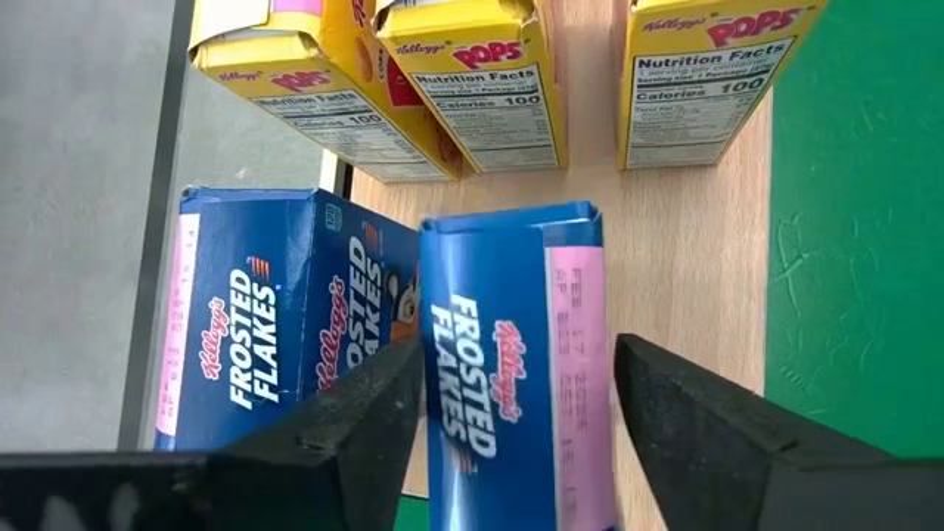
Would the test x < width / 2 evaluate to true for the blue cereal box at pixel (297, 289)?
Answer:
yes
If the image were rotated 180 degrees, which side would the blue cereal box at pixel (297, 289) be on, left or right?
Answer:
right
